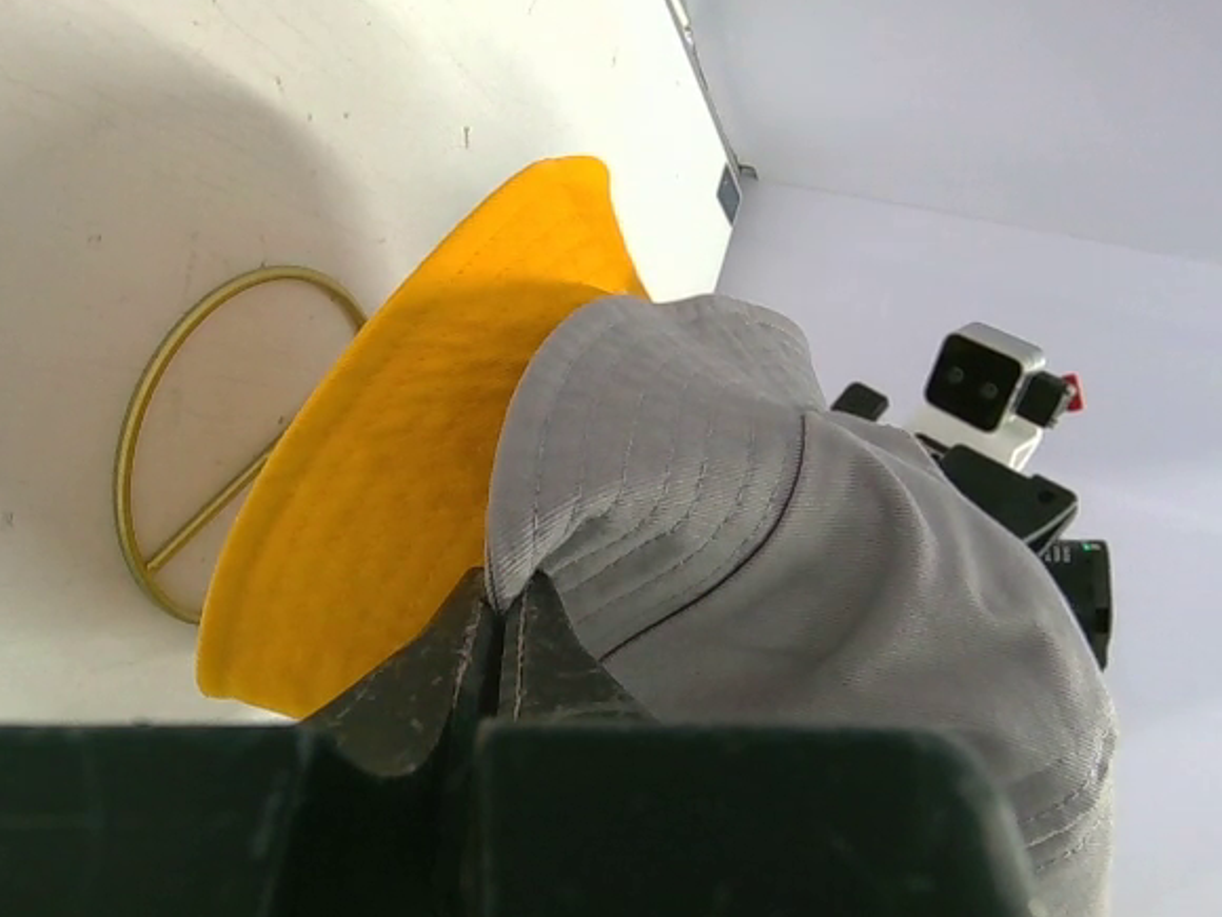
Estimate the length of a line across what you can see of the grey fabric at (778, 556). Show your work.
True size: about 13.8 cm
Edges: (524, 380), (1109, 786)
Apparent size = sqrt((1109 - 524)^2 + (786 - 380)^2) = 712 px
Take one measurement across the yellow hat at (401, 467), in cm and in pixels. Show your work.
True size: about 16.3 cm
Edges: (259, 705), (587, 159)
Apparent size = sqrt((587 - 259)^2 + (705 - 159)^2) = 637 px
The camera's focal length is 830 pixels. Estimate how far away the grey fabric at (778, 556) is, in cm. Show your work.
Depth = focal length * true size / apparent size = 830 * 13.8 / 712 = 16.1 cm
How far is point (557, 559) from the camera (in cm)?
15.2
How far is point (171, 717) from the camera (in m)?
0.33
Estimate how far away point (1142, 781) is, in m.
0.83
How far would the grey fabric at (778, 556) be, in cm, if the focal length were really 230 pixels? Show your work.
Depth = focal length * true size / apparent size = 230 * 13.8 / 712 = 4.5 cm
